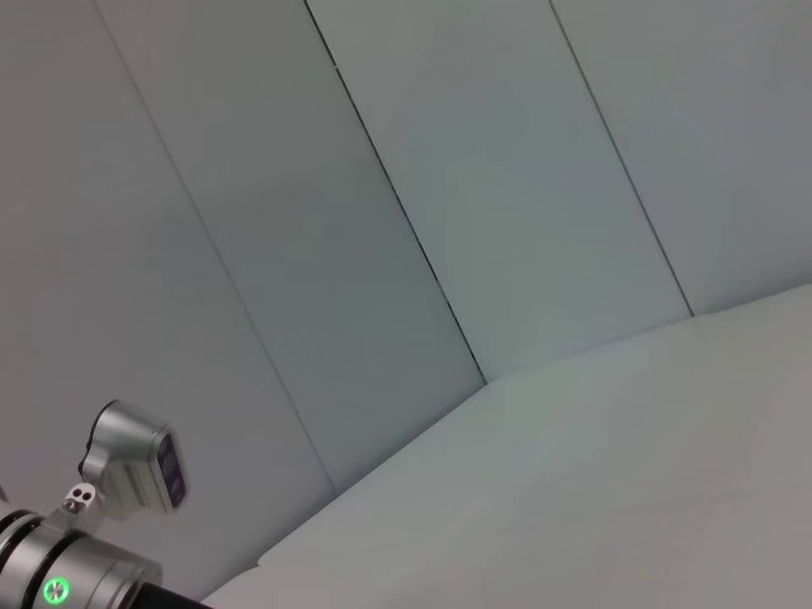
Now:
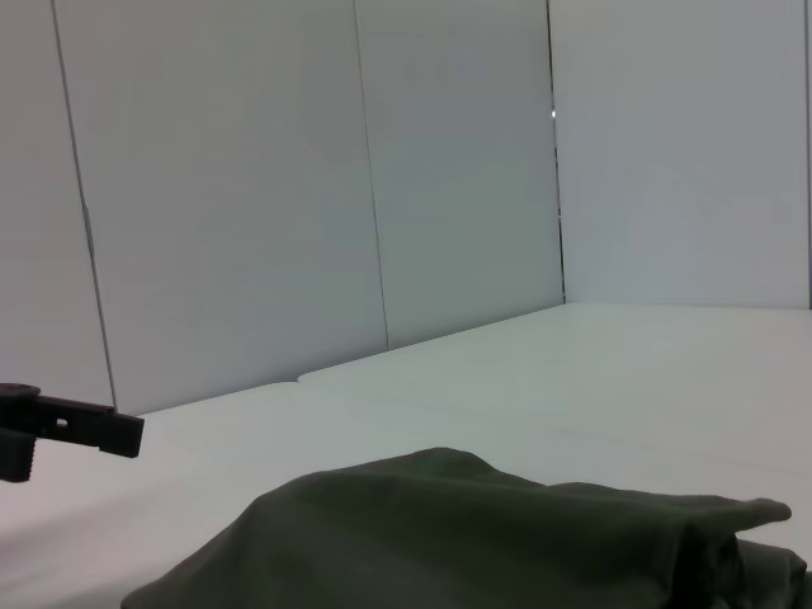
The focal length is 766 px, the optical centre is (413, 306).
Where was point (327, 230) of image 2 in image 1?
[237, 404]
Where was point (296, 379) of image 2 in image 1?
[257, 563]
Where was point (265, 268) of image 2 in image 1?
[188, 465]
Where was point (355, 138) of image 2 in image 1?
[234, 311]
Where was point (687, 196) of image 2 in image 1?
[549, 252]
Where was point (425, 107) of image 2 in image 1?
[290, 258]
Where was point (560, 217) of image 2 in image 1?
[450, 306]
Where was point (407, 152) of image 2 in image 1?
[288, 304]
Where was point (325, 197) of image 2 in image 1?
[224, 375]
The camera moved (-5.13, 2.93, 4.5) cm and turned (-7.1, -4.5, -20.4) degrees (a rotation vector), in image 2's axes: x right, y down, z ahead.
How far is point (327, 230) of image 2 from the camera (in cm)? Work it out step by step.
Same point in image 1: (237, 404)
Lens distortion: small
Without the rotation = (237, 404) rotated by (7.1, 4.5, 20.4) degrees = (293, 254)
Shift in x = 293 - 327 = -34 px
Pixels from centre = 293 - 413 = -120 px
Depth = (focal length * move right - pixels from centre * move ahead) / shift = (766 * (-5.13) - (-120) * 4.5) / (-34) = (-3929.58 - (-540)) / (-34) = -3389.58 / (-34) = 99.7 cm
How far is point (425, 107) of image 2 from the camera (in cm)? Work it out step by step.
Same point in image 1: (290, 258)
Lens distortion: small
Without the rotation = (290, 258) rotated by (7.1, 4.5, 20.4) degrees = (390, 134)
Shift in x = 390 - 425 = -35 px
Pixels from centre = 390 - 413 = -23 px
Depth = (focal length * move right - pixels from centre * move ahead) / shift = (766 * (-5.13) - (-23) * 4.5) / (-35) = (-3929.58 - (-103.5)) / (-35) = -3826.08 / (-35) = 109.3 cm
